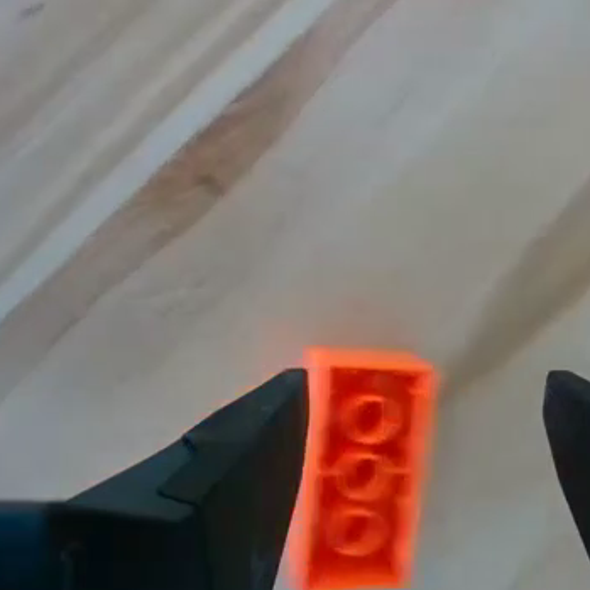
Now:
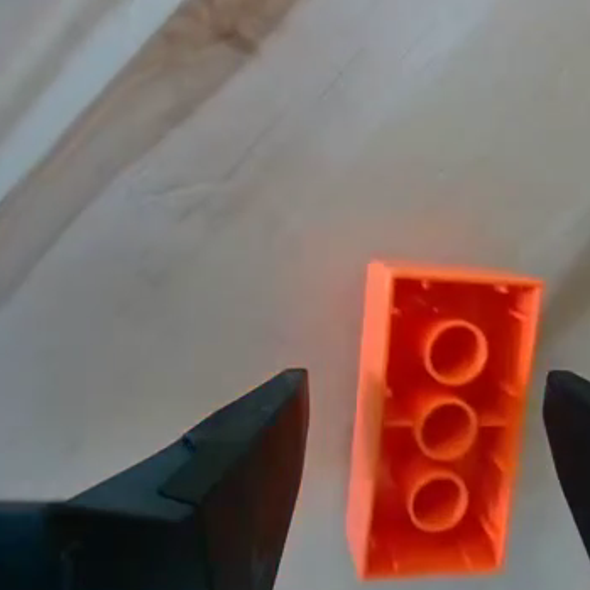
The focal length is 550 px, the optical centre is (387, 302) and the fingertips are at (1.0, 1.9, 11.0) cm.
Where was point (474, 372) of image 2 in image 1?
[385, 434]
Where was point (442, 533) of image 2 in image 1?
[364, 557]
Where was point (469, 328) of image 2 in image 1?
[380, 402]
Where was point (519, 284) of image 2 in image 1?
[416, 371]
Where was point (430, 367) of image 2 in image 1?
[352, 431]
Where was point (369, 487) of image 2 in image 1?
[306, 523]
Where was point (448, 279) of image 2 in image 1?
[364, 369]
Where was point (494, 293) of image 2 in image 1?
[397, 376]
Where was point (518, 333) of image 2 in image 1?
[416, 406]
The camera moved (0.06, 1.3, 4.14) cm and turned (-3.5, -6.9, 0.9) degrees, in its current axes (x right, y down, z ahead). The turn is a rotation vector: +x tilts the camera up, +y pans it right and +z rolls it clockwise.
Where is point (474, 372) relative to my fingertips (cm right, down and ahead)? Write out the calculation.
Same point in image 1: (385, 434)
Lens distortion: small
Corrected for the turn = (385, 434) rotated by (3.5, 6.9, -0.9) degrees = (453, 399)
Disparity in y = 399 - 372 = 27 px
Pixels from centre = 399 - 302 = 97 px
Depth = (focal length * move down - pixels from centre * move ahead) / disparity = (550 * 1.3 - 97 * 4.14) / 27 = (715 - 401.58) / 27 = 313.42 / 27 = 11.6 cm
Right of the camera = (x - centre x) * depth / focal length = (474 - 387) * 11.6 / 550 = 1.8 cm
Down from the camera = (y - centre y) * depth / focal length = (372 - 302) * 11.6 / 550 = 1.5 cm
Offset = (right, down, depth) - fingertips = (1.8, 1.5, 11.6) - (1.0, 1.9, 11.0) = (0.8, -0.4, 0.6) cm
Would the fingertips close on that exact spot? maybe
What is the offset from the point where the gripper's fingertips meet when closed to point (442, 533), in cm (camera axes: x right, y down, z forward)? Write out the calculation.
Same point in image 1: (364, 557)
Lens distortion: small, but there's too little parallax to triangulate reliably
Depth ~ 12.0 cm
Right of the camera = (x - centre x) * depth / focal length = (442 - 387) * 12.0 / 550 = 1.2 cm
Down from the camera = (y - centre y) * depth / focal length = (533 - 302) * 12.0 / 550 = 5.0 cm
Offset = (right, down, depth) - fingertips = (1.2, 5.0, 12.0) - (1.0, 1.9, 11.0) = (0.2, 3.1, 1.0) cm
Would the fingertips close on that exact spot? no
